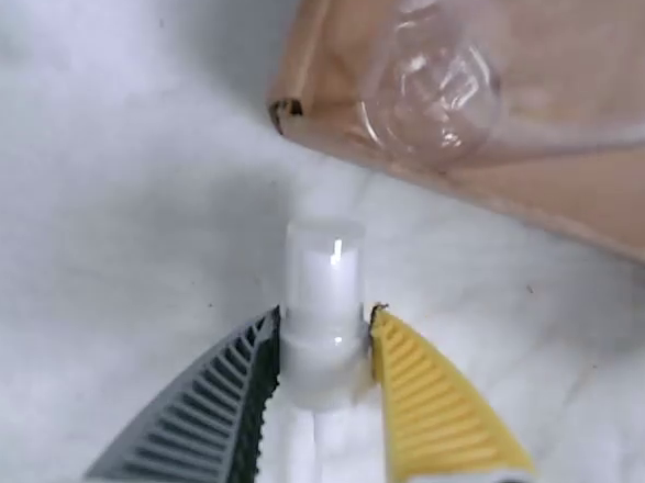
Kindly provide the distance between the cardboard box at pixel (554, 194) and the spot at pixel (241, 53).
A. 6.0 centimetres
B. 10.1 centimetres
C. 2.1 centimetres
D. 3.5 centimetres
B.

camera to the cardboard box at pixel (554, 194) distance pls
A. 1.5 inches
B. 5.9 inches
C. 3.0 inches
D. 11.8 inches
B.

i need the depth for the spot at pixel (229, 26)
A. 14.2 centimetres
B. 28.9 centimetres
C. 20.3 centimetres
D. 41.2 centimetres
A.

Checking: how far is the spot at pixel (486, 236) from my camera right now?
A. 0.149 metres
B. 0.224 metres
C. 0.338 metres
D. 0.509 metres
A.

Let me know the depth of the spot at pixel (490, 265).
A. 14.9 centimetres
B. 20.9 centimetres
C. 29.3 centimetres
A.

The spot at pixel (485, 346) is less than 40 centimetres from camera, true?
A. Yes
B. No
A.

